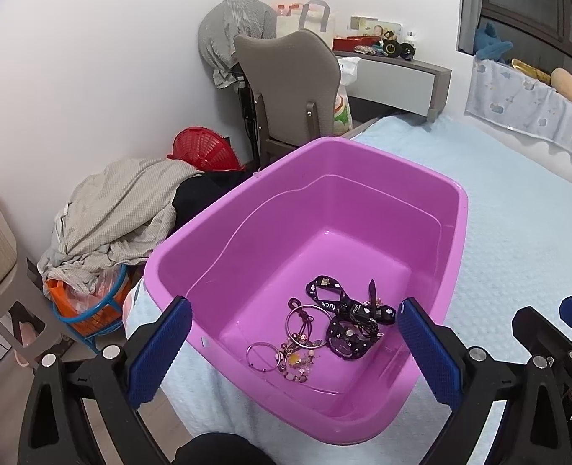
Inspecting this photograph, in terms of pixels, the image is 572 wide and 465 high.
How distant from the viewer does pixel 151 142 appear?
3.415 ft

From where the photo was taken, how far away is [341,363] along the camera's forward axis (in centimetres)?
31.8

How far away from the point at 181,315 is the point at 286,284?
322 mm

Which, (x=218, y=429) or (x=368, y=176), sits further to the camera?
(x=368, y=176)

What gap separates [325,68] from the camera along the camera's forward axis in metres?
0.66

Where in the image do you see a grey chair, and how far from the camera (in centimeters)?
(291, 89), 80.8 centimeters

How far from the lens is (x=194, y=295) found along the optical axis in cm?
28.2

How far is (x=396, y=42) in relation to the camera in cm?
79.4

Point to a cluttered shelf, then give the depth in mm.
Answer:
[396, 68], 777 mm

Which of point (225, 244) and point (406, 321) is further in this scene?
point (225, 244)

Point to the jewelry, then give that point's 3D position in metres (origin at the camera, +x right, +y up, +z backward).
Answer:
(320, 332), at (0.050, -0.146, -0.353)

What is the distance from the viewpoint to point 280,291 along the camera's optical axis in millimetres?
406

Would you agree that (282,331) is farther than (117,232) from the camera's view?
No

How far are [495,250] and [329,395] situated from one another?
0.47 m

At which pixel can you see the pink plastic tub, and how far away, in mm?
(461, 215), 256 mm

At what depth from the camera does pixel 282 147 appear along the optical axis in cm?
105.5

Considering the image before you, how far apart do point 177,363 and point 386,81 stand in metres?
1.10

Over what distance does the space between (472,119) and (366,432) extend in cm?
143.5

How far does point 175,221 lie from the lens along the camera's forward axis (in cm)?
79.8

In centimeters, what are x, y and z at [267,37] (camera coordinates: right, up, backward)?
(-9.3, 87.7, -91.8)

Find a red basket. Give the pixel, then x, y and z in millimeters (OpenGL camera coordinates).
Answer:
[203,152], at (-347, 334, -1003)

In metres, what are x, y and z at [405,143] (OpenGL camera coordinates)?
(0.408, 0.303, -0.776)
